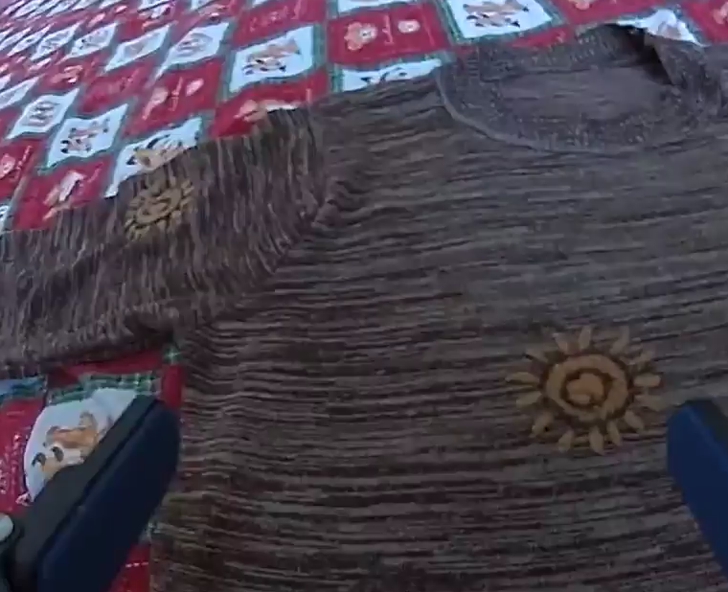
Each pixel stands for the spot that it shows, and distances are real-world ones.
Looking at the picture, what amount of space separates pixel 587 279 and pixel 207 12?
0.550 m

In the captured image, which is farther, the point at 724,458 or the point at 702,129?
the point at 702,129

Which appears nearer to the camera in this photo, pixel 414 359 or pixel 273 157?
pixel 414 359

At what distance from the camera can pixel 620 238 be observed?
246 mm

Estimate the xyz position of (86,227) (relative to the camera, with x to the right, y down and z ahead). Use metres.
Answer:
(-0.195, -0.043, 0.376)

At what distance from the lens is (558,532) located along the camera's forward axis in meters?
0.175

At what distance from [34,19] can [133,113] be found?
0.771 meters

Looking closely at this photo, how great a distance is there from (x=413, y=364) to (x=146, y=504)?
15.0 cm

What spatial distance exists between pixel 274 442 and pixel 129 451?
13.3 centimetres

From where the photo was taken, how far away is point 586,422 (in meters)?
0.196

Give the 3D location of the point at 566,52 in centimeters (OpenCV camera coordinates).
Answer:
(13.7, -16.5, 35.6)

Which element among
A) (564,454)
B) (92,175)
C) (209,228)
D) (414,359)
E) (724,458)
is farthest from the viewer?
(92,175)

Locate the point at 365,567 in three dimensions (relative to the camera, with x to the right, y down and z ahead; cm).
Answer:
(-0.1, 9.2, 18.3)

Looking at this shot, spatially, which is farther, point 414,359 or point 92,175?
point 92,175

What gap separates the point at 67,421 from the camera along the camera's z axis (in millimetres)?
258

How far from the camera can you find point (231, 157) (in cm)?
35.5

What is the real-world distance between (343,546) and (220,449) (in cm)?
6.3

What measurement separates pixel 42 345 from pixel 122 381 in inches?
2.78

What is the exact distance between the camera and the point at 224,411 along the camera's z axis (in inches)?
9.25

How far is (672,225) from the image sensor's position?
0.793 feet

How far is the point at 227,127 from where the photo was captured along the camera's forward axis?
397 mm

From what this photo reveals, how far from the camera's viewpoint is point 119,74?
56.7 centimetres

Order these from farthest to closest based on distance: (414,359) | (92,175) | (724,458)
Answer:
(92,175) → (414,359) → (724,458)
